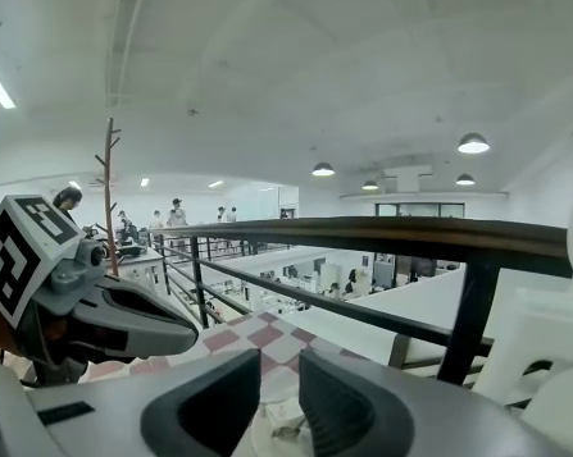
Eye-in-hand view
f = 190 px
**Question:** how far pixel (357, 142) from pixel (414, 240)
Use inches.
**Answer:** 208.6in.

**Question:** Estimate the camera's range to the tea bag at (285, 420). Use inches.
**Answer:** 7.0in.

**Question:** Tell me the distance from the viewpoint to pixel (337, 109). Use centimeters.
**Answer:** 373.3cm.

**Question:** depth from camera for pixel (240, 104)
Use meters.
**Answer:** 3.527m.

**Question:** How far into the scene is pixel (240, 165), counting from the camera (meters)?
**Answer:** 4.856m.

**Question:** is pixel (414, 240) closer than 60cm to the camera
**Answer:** Yes.

